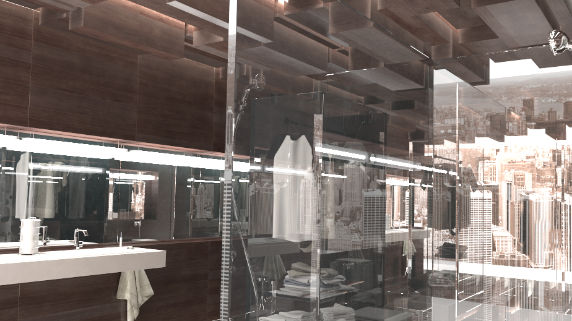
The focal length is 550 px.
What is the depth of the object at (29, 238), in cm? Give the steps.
Edge pixels: (30, 217), (29, 254)
Real size ≈ 26.8 cm
Size in pixels = √((30 − 29)² + (254 − 217)²) = 37 px
Depth = focal length × real size / size in pixels = 550 × 26.8 / 37 = 398.4 cm
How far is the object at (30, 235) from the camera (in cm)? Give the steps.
Edge pixels: (30, 217), (28, 254)
Real size ≈ 26.6 cm
Size in pixels = √((30 − 28)² + (254 − 217)²) = 37 px
Depth = focal length × real size / size in pixels = 550 × 26.6 / 37 = 395.4 cm
